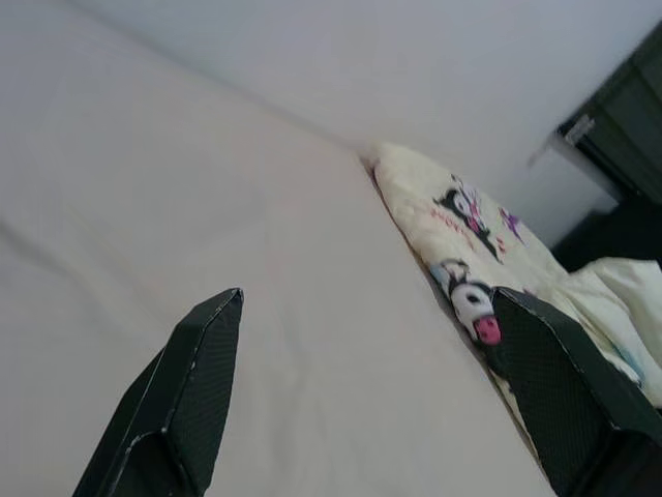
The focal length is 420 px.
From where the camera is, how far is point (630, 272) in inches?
34.09

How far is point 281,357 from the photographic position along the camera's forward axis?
0.38m

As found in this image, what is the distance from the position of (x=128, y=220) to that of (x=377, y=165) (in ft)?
2.47

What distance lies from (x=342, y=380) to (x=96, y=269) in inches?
9.46

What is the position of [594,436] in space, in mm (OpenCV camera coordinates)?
(44, 33, 71)

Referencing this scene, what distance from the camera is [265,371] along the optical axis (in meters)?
0.36

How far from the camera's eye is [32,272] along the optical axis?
0.935 feet

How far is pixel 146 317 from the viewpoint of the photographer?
0.32 metres

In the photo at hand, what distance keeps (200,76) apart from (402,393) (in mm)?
725

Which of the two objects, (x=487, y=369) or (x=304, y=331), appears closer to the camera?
(x=304, y=331)

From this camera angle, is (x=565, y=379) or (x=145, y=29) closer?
(x=565, y=379)

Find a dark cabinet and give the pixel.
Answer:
(621, 125)

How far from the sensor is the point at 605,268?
906 mm

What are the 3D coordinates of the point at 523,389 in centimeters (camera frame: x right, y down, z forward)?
(4.4, 3.4, 9.6)

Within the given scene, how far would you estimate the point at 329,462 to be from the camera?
322mm

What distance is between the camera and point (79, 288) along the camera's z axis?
11.75 inches

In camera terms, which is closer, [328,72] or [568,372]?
[568,372]
